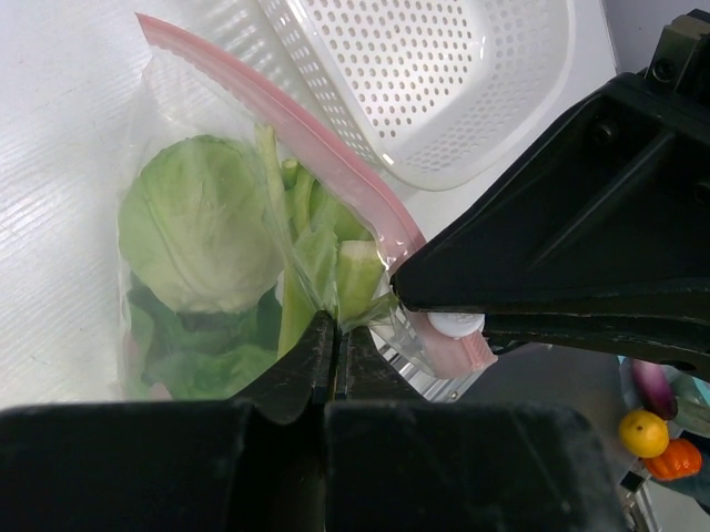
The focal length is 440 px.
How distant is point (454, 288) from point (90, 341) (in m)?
0.286

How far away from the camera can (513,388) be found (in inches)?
21.46

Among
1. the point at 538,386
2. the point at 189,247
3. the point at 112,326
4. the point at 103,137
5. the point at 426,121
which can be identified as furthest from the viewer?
the point at 538,386

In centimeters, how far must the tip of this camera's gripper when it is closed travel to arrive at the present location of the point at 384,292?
2.3

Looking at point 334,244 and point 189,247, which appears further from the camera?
point 189,247

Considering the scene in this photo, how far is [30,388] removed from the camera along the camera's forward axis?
11.25 inches

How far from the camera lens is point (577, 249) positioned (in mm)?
105

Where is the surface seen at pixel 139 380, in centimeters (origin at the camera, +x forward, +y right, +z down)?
(30.4, -15.5, 7.7)

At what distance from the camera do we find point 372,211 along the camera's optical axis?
13.5cm

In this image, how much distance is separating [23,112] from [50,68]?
0.105 feet

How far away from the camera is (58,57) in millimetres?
266

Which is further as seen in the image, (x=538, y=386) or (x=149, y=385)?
(x=538, y=386)

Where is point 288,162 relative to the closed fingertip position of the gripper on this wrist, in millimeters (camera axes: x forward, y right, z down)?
(8, -19, -56)

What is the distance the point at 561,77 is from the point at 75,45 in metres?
0.370

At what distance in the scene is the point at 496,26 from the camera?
16.17 inches

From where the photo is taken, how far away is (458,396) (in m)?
0.497

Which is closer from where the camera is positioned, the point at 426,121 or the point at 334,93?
the point at 334,93

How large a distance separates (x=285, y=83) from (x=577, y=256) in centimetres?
29.5

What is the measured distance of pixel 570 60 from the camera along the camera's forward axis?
37.5 cm

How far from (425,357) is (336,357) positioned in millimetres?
38

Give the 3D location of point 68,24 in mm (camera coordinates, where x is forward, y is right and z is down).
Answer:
(266, -180, -153)

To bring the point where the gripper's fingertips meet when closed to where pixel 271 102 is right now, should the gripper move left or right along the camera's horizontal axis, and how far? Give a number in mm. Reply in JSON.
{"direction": "left", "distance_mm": 27}

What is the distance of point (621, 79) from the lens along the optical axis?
0.391 feet

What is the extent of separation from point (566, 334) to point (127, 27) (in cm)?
31.9

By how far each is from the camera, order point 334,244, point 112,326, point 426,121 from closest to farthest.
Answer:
1. point 334,244
2. point 112,326
3. point 426,121

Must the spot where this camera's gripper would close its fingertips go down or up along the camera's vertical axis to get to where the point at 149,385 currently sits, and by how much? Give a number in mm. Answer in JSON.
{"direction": "down", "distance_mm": 62}

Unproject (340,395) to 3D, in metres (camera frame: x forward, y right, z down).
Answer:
(0.080, -0.003, 0.023)
